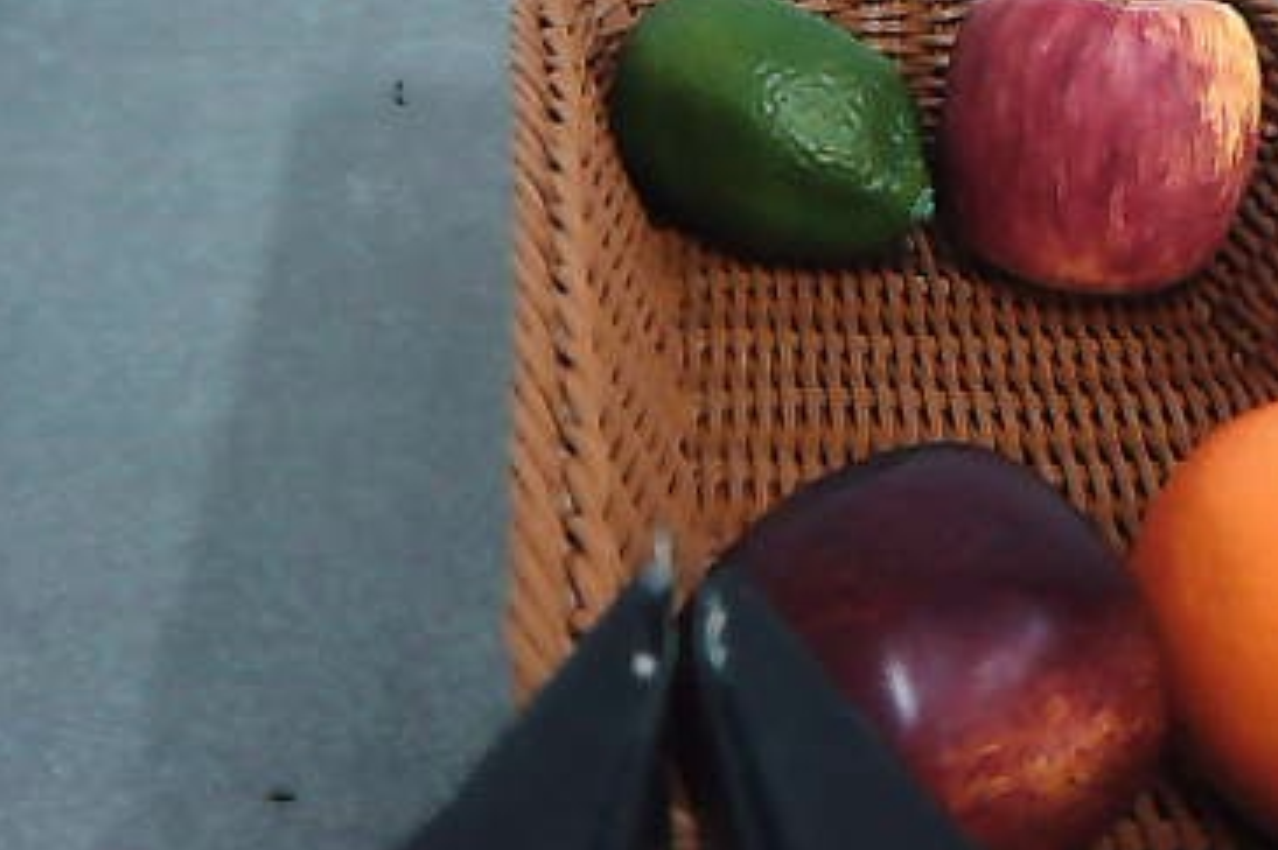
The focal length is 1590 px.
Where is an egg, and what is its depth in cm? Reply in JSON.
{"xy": [954, 641], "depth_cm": 20.1}
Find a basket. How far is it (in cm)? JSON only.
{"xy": [589, 281], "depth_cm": 27.3}
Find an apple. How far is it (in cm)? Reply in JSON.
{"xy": [1101, 134], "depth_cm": 33.8}
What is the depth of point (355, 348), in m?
0.361
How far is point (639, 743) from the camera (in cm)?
9.8
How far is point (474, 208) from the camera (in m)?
0.418
